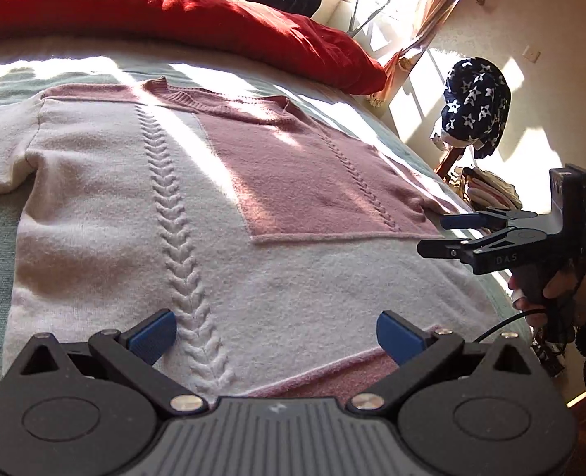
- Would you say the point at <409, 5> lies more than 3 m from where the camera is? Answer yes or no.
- No
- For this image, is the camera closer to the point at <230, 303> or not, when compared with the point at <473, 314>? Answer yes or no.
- Yes
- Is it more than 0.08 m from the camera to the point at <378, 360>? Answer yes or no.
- Yes
